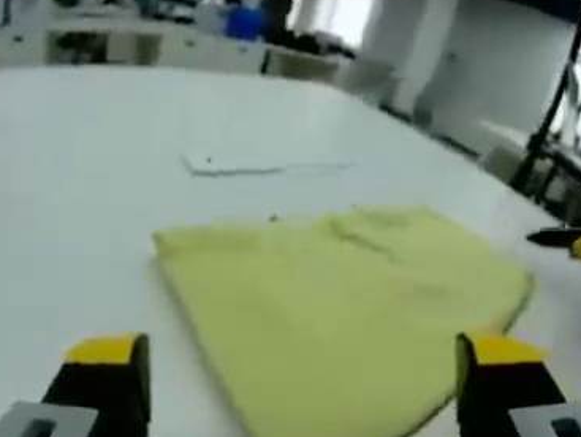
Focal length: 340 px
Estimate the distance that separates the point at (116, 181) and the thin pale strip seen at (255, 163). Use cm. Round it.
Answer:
About 18 cm
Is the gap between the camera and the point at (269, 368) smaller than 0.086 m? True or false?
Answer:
False
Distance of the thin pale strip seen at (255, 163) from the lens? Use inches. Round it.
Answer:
About 17 in
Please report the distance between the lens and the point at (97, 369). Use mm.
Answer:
About 80 mm
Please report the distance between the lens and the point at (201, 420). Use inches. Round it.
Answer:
About 6 in
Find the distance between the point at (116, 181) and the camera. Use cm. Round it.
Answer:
About 32 cm
